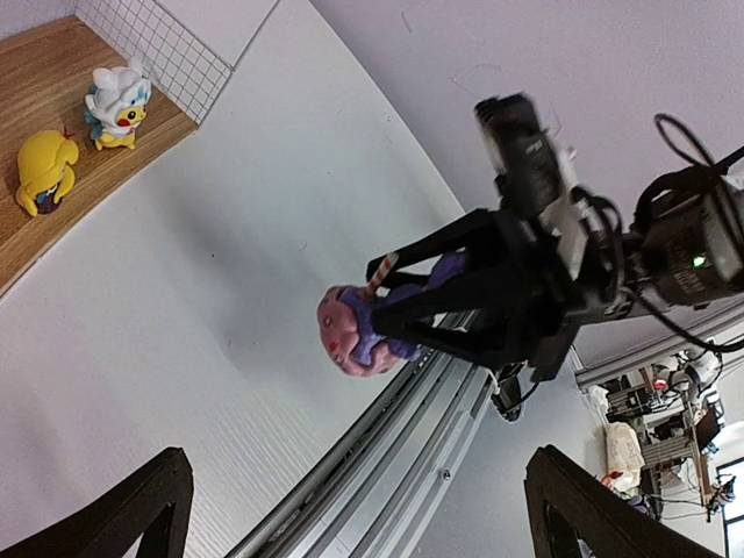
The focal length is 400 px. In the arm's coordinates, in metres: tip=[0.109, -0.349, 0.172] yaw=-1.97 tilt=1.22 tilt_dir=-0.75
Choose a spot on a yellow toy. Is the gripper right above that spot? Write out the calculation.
Yellow toy: pixel (48, 154)
Going straight down, the gripper lands at: (167, 486)
Offset right in the image ≈ -0.135 m
Offset up in the image ≈ 0.134 m
Image right, in the arm's axes = (cos(yaw), sin(yaw)) = (cos(-1.97), sin(-1.97)) = (-0.389, -0.921)
Image up, in the arm's axes = (-sin(yaw), cos(yaw)) = (0.921, -0.389)
Move = offset right * image right + offset up * image up = -0.135 * (-0.389, -0.921) + 0.134 * (0.921, -0.389) = (0.176, 0.072) m
New position = tip + move = (0.109, -0.349) + (0.176, 0.072) = (0.285, -0.277) m
Length of the move = sqrt(0.176^2 + 0.072^2) = 0.190 m
Lined up (within 0.02 m)? 0.190 >= 0.02, so no
